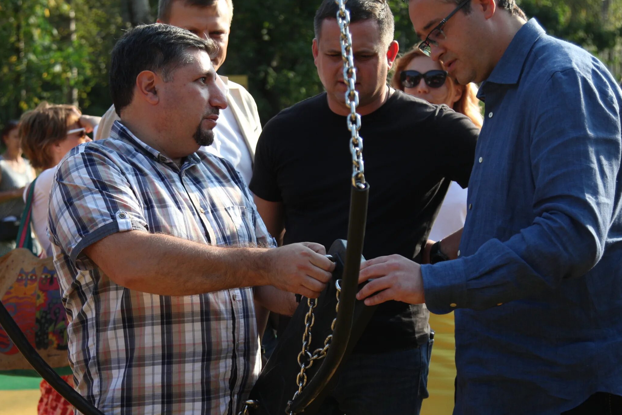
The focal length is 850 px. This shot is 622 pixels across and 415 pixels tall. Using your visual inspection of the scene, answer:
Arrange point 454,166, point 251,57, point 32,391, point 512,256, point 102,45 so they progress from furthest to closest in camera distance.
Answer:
point 102,45, point 251,57, point 32,391, point 454,166, point 512,256

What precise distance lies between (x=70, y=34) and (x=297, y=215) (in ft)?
47.5

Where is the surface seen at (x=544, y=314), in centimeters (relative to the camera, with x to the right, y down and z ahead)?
(59, 27, 215)

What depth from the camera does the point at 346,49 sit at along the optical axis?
1.72 meters

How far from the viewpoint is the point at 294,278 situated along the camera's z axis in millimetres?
1954

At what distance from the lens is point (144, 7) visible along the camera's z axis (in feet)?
37.8

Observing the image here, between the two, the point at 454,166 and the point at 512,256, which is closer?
the point at 512,256

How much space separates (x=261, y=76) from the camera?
1460 centimetres

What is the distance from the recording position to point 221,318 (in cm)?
224

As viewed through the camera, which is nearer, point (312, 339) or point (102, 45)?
point (312, 339)

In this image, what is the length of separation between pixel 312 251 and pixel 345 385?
1100 millimetres

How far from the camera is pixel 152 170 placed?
87.7 inches

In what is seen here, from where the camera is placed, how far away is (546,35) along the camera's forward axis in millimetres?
2345

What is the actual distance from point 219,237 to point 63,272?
1.34 feet

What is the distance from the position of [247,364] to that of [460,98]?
84.9 inches

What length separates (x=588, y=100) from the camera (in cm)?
204

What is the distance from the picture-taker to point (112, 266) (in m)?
2.02

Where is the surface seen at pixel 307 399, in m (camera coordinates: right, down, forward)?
(-0.01, 0.45, 2.02)

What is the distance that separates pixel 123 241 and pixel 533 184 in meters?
1.01

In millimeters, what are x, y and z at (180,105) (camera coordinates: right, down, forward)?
(-344, -269, 2254)

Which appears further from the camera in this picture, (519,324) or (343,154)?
(343,154)

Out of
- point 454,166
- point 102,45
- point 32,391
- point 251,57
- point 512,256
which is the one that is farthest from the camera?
point 102,45

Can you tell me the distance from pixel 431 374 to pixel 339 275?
6.23ft
